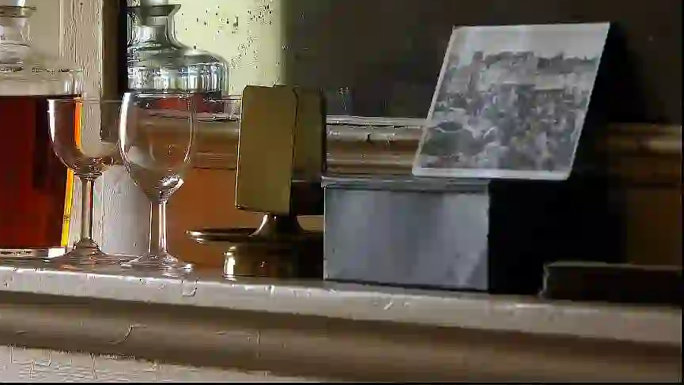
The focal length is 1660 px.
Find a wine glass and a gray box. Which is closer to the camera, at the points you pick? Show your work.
Wine glass: at (157, 163), depth ~ 132.3 cm
Gray box: at (408, 231), depth ~ 118.9 cm
Depths: 118.9 < 132.3
Answer: gray box
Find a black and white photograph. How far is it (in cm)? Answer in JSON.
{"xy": [511, 100], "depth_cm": 122.7}
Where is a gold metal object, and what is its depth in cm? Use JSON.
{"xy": [276, 185], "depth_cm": 127.9}
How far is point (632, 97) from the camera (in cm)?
124.0
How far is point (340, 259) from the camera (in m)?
1.222
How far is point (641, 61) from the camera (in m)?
1.236
